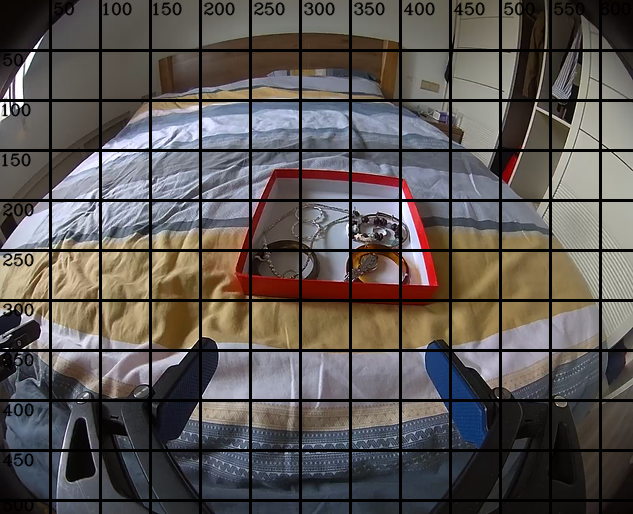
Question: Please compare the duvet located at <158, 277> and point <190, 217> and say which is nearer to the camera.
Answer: The duvet located at <158, 277>.

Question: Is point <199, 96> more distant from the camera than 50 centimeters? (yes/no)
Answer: Yes.

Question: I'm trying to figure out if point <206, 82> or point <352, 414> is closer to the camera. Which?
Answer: Point <352, 414>.

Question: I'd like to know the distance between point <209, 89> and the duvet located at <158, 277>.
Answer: 156.5 centimeters.

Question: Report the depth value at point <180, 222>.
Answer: 32.0 centimeters.

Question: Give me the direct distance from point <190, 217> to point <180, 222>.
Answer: 1.7 centimeters.

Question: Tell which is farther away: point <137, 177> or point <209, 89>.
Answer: Point <209, 89>.

